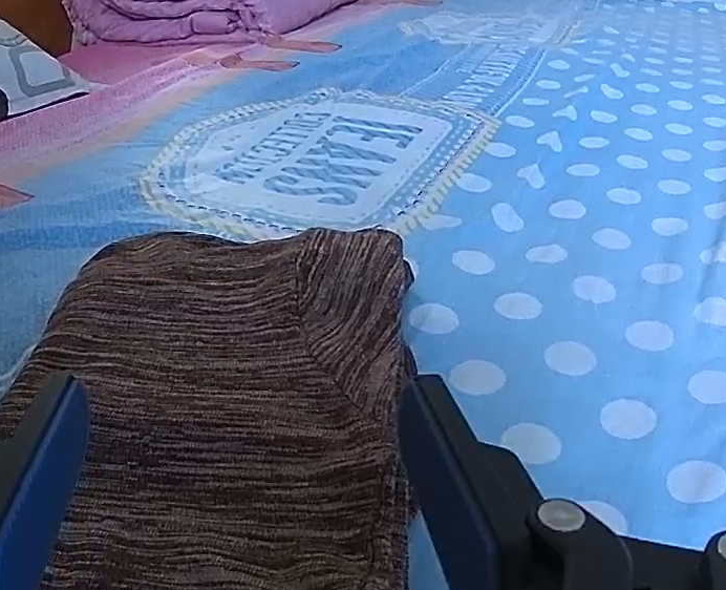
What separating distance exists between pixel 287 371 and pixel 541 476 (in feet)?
0.441

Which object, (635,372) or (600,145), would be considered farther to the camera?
(600,145)

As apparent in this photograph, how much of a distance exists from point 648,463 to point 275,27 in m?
0.982

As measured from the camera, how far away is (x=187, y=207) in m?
0.533

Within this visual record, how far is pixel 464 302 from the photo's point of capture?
40.8 centimetres

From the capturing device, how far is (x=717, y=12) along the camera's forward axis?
1144mm

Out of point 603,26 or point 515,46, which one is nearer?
point 515,46

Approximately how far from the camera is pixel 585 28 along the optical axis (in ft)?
3.207

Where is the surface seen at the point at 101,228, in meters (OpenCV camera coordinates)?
(-0.212, -0.052, 0.492)

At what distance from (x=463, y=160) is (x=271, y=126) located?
22.6 centimetres

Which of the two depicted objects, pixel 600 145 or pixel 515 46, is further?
pixel 515 46

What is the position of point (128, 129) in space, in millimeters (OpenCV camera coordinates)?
(-269, -190, 692)

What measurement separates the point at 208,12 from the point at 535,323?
92.3 cm

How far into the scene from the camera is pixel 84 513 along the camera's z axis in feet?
0.832

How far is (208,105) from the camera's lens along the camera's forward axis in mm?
749

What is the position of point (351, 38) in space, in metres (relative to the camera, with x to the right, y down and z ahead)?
(-0.009, -0.417, 0.999)

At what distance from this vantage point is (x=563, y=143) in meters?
0.608

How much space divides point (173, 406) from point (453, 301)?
193 mm

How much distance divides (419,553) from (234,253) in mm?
217

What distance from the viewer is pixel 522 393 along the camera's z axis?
0.337 m

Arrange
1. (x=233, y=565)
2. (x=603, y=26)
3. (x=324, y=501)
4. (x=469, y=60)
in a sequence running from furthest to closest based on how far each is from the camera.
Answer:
(x=603, y=26)
(x=469, y=60)
(x=324, y=501)
(x=233, y=565)

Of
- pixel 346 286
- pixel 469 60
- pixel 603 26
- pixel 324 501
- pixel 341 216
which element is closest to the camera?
pixel 324 501

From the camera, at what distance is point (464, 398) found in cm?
33.5
